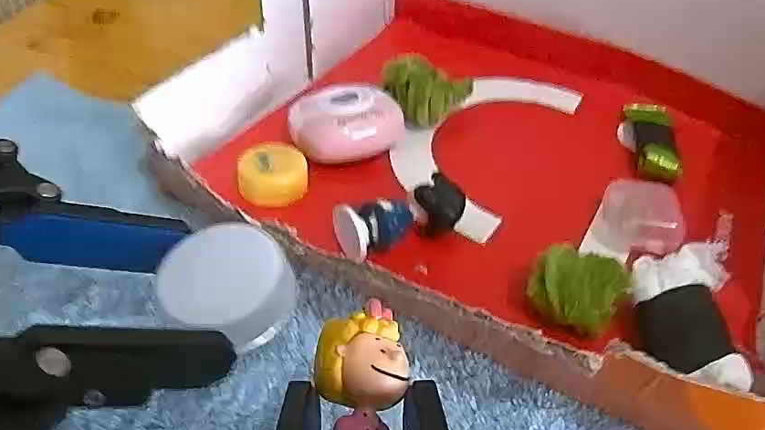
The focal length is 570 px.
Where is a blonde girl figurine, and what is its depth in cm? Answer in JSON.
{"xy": [362, 404], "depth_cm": 11.7}
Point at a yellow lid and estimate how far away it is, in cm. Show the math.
Pixel: (273, 172)
Edges: (235, 175), (309, 175)
Size in pixels = 309 − 235 = 74 px
Real size ≈ 3.4 cm
Distance = focal length × real size ÷ size in pixels = 570 × 3.4 ÷ 74 = 26.2 cm
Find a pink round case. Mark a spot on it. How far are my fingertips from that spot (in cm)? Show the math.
Where the fingertips would meet: at (354, 417), depth ≈ 12.9 cm
Pink round case: at (349, 121), depth ≈ 26.8 cm
Ahead = object depth − fingertip depth = 26.8 − 12.9 = 13.9 cm
Right of the fingertips ≈ -0.1 cm
Down from the fingertips ≈ -10.4 cm
Total distance = √(ahead² + right² + down²) = √(13.9² + (-0.1)² + (-10.4)²) = 17.4 cm
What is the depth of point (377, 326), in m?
0.121
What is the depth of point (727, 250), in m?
0.221
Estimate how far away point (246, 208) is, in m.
0.260
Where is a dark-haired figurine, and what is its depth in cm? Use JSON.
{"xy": [408, 217], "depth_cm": 23.5}
